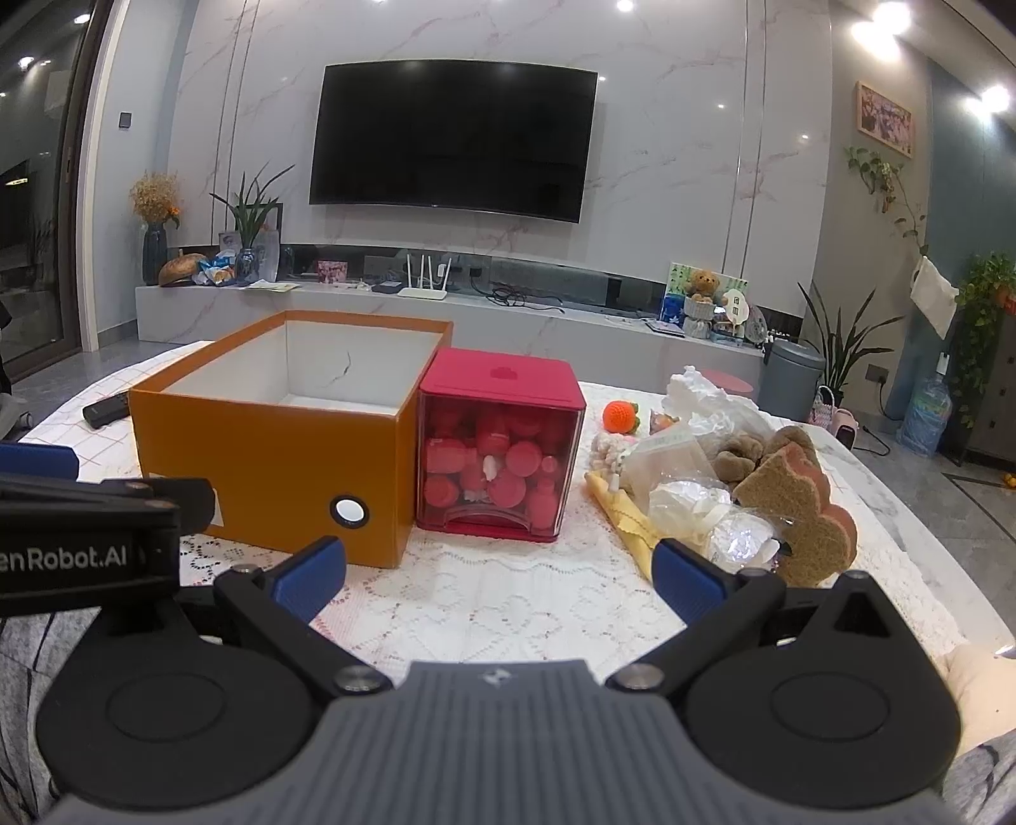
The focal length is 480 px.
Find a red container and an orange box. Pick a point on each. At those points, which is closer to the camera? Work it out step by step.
Red container: pixel (499, 419), depth: about 32.5 cm
Orange box: pixel (294, 414), depth: about 26.1 cm
Comparison: 26.1 < 32.5
Answer: orange box
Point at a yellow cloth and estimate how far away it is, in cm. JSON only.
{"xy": [633, 525], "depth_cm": 38.1}
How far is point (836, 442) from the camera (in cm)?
65.9
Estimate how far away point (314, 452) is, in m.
0.272
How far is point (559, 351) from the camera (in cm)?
181.4
